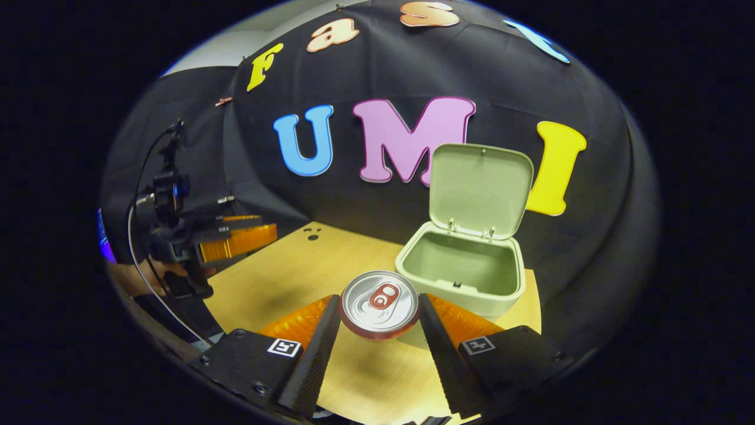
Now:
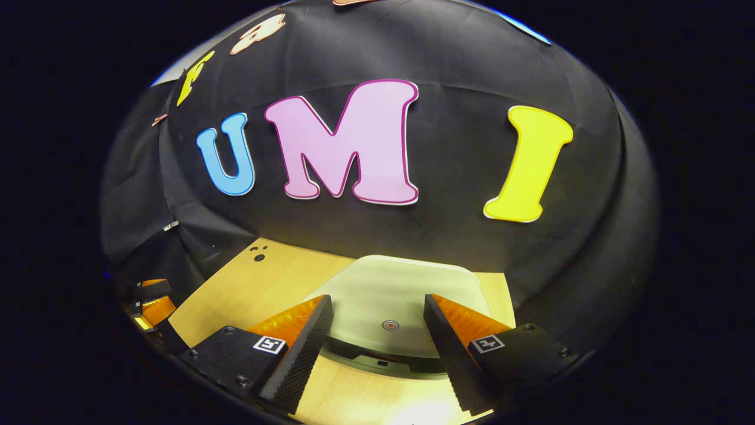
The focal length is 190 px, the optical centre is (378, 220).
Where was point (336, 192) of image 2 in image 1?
[406, 178]
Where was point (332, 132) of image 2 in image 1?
[411, 131]
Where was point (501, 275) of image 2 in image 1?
[530, 270]
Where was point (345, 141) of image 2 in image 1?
[420, 139]
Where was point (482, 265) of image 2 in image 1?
hidden
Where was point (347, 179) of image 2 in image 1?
[417, 168]
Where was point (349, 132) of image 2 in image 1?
[424, 132]
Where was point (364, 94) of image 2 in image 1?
[437, 105]
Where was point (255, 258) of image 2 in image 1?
[308, 238]
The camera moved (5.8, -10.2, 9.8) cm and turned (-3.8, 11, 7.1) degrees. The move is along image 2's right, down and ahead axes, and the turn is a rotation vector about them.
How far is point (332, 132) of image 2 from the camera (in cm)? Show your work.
In image 1: (411, 131)
Lens distortion: too large to triangulate
Depth by eye: about 33.8 cm
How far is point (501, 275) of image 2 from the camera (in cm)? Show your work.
In image 1: (530, 270)
Lens distortion: too large to triangulate
Depth by eye: about 52.4 cm
